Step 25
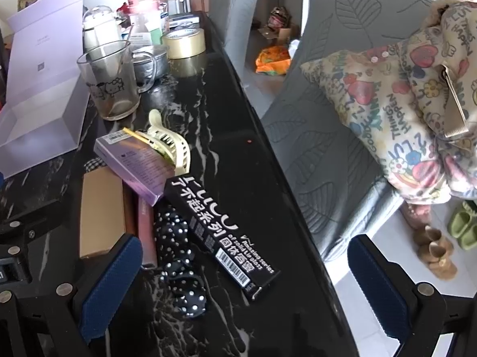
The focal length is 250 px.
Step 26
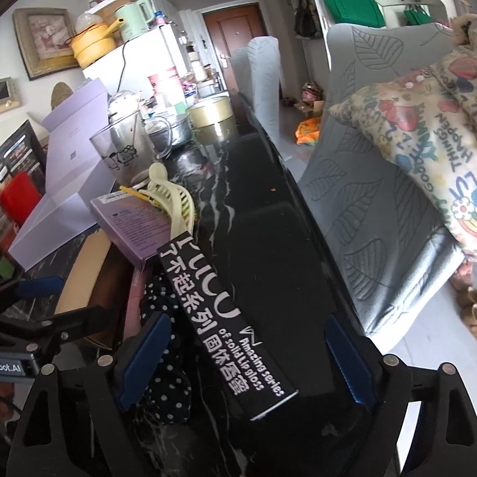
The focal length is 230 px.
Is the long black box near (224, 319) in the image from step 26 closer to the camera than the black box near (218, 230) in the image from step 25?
yes
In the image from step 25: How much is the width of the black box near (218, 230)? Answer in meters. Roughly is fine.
0.03 meters
